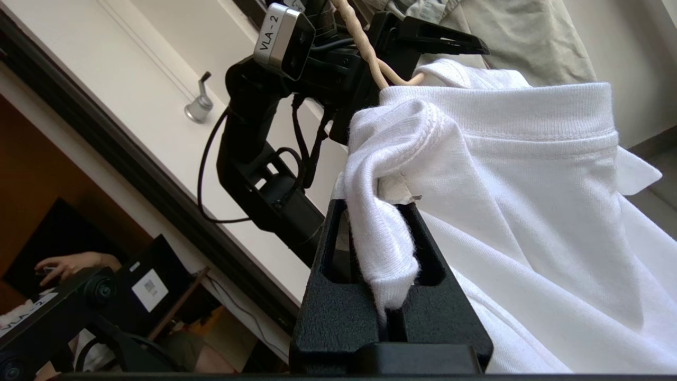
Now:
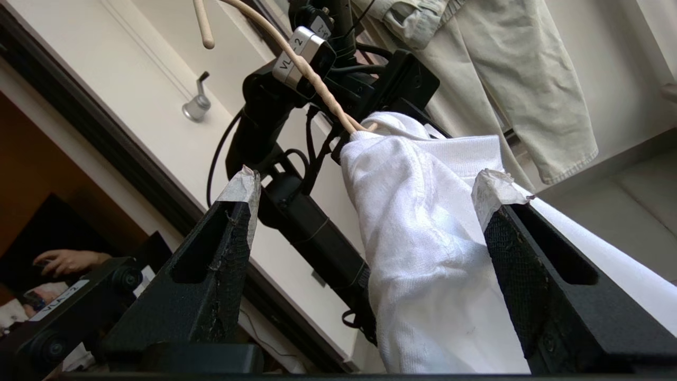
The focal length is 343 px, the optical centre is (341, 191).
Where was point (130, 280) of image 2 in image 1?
[105, 291]
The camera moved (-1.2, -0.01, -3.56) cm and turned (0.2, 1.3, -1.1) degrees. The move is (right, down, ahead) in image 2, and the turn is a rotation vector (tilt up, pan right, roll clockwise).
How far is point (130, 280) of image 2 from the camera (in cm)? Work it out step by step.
In image 1: (105, 291)
Lens distortion: small
With the camera's turn undone = (105, 291) rotated by (-0.2, -1.3, 1.1) degrees = (91, 289)
Shift in x = 91 - 130 = -39 px
Pixels from centre = 91 - 341 = -250 px
Depth = (focal length · move right - pixels from centre · move ahead) / shift = (343 · (-1.2) - (-250) · (-3.56)) / (-39) = (-411.6 - 890) / (-39) = -1301.6 / (-39) = 33.4 cm
